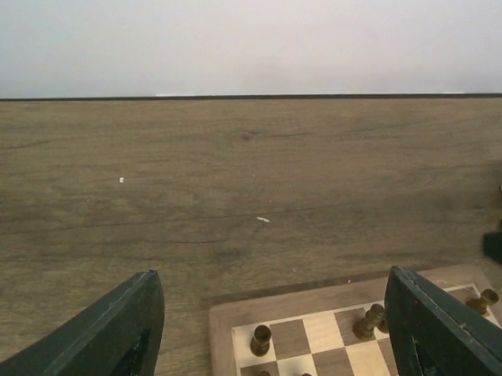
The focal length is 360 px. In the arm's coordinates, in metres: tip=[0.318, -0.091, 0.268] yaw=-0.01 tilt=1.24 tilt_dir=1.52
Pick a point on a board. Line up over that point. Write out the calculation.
Board: at (310, 322)
Going straight down, the gripper lands: below the picture
Gap right in the picture ≈ 0.058 m
Gap up in the picture ≈ 0.085 m
Picture right, in the arm's axes = (cos(yaw), sin(yaw)) = (cos(-0.01), sin(-0.01)) = (1.000, -0.010)
Picture up, in the arm's axes = (-sin(yaw), cos(yaw)) = (0.010, 1.000)
Move = gap right · picture right + gap up · picture up = 0.058 · (1.000, -0.010) + 0.085 · (0.010, 1.000) = (0.059, 0.084) m
Target = tip + move = (0.318, -0.091) + (0.059, 0.084) = (0.377, -0.007) m
Length of the move = √(0.059² + 0.084²) = 0.103 m
Lined up before the move (within 0.02 m)? 0.103 ≥ 0.02, so no
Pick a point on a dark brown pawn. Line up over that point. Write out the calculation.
Dark brown pawn: at (262, 334)
Going straight down, the gripper lands: below the picture
Gap right in the picture ≈ 0.013 m
Gap up in the picture ≈ 0.061 m
Picture right, in the arm's axes = (cos(yaw), sin(yaw)) = (cos(-0.01), sin(-0.01)) = (1.000, -0.010)
Picture up, in the arm's axes = (-sin(yaw), cos(yaw)) = (0.010, 1.000)
Move = gap right · picture right + gap up · picture up = 0.013 · (1.000, -0.010) + 0.061 · (0.010, 1.000) = (0.014, 0.061) m
Target = tip + move = (0.318, -0.091) + (0.014, 0.061) = (0.332, -0.030) m
Length of the move = √(0.014² + 0.061²) = 0.063 m
Lined up before the move (within 0.02 m)? 0.063 ≥ 0.02, so no
